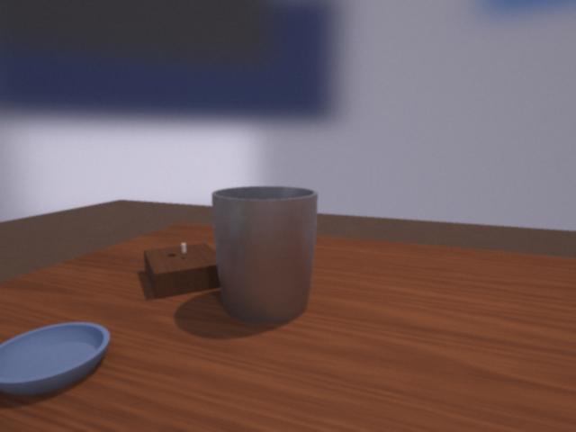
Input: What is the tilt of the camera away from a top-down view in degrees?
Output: About 79°.
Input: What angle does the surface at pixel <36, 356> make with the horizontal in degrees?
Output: About 0°.
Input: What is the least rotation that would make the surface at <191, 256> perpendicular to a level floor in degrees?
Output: About 90°.
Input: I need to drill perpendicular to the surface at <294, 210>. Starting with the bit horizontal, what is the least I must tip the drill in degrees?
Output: About 0°.
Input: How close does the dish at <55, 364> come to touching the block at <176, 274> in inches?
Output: About 3.3 inches.
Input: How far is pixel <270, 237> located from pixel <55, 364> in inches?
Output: About 7.1 inches.
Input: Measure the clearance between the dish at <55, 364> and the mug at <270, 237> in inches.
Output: About 3.9 inches.
